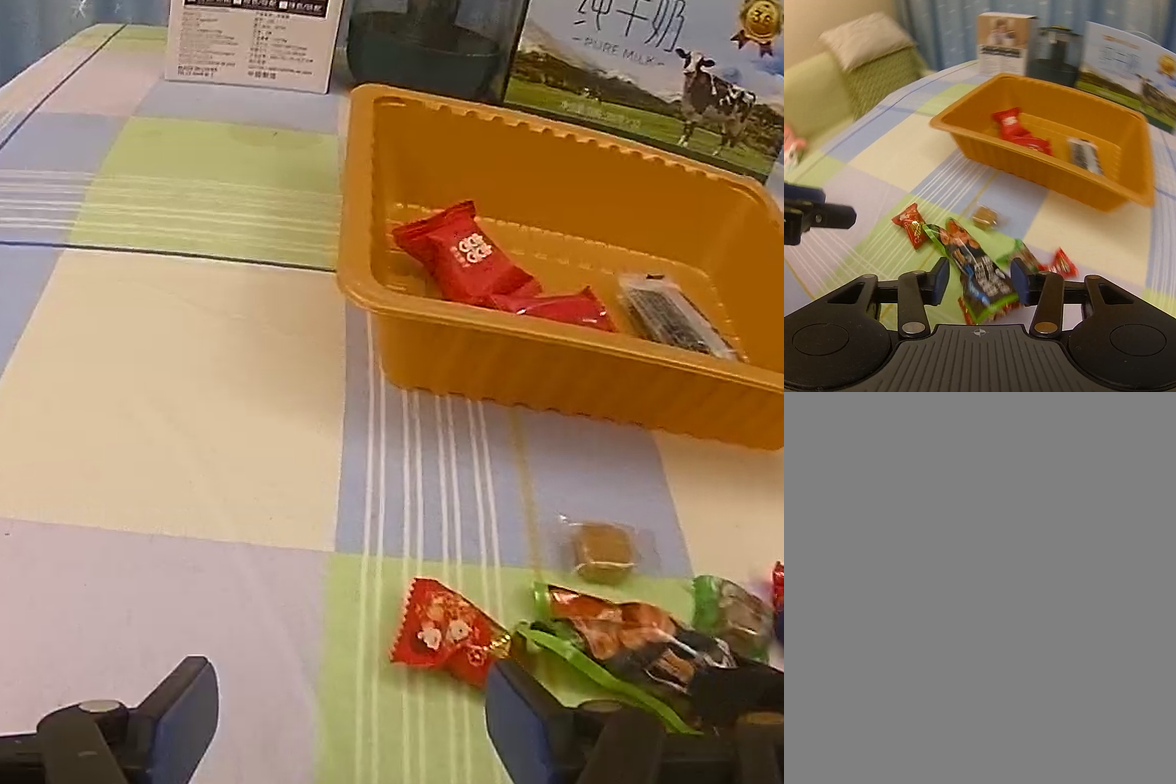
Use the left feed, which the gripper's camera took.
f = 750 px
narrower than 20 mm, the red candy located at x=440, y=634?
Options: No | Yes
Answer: No
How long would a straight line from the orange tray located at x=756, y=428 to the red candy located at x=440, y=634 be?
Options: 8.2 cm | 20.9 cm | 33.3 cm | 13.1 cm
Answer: 20.9 cm
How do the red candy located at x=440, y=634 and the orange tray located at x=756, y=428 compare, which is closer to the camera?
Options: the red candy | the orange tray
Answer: the red candy
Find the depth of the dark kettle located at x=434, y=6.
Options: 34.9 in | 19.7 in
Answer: 19.7 in
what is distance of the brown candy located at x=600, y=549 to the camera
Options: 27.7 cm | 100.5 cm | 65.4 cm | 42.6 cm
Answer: 27.7 cm
